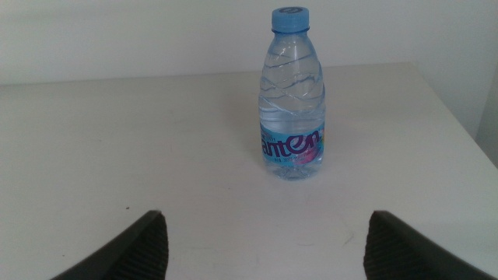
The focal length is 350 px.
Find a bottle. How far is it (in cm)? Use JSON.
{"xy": [291, 84], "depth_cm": 30.6}
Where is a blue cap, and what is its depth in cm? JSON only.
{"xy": [289, 16], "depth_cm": 28.1}
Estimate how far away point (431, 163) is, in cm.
37.4
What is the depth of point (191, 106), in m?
0.533
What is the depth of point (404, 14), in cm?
55.9
